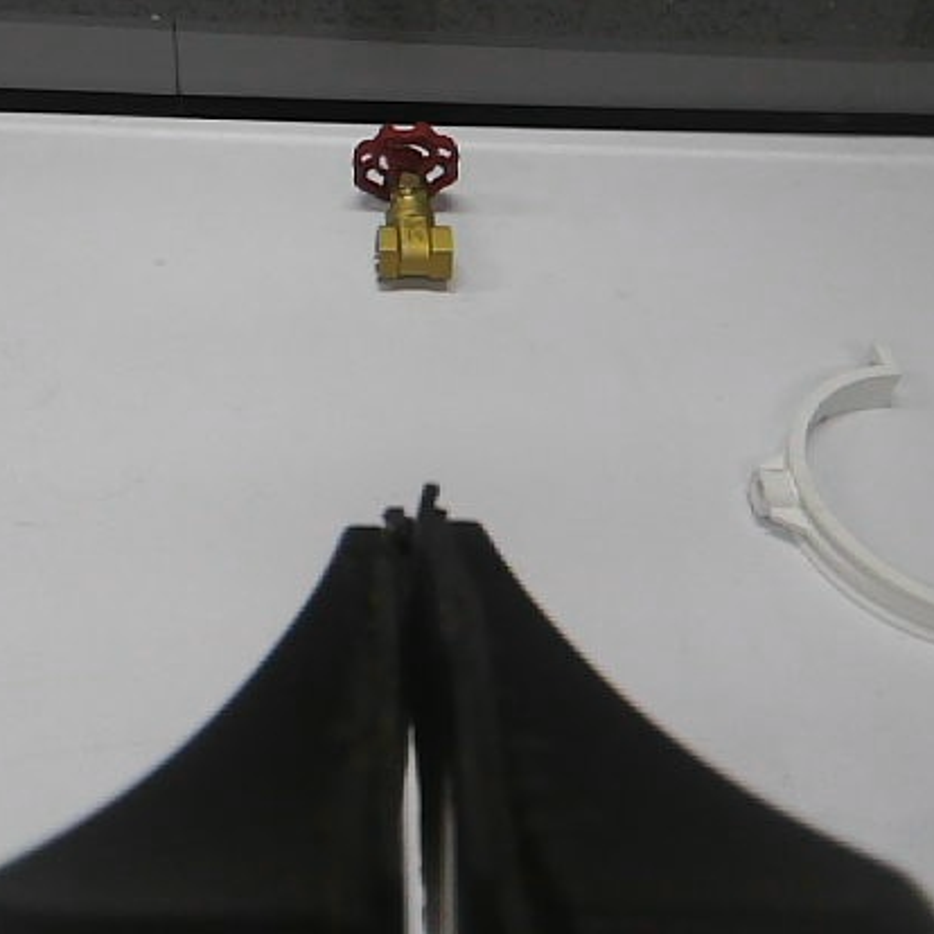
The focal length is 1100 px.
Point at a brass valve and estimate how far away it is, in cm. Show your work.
Position in the image: (407, 165)
Opposite edges: (406, 127), (406, 278)
Size in the image = 278 − 127 = 151 px
Real size ≈ 7.4 cm
Distance from the camera = focal length × real size / size in the image = 1100 × 7.4 / 151 = 53.9 cm
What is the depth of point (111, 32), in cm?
55.7
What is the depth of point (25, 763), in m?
0.34
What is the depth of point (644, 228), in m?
0.55
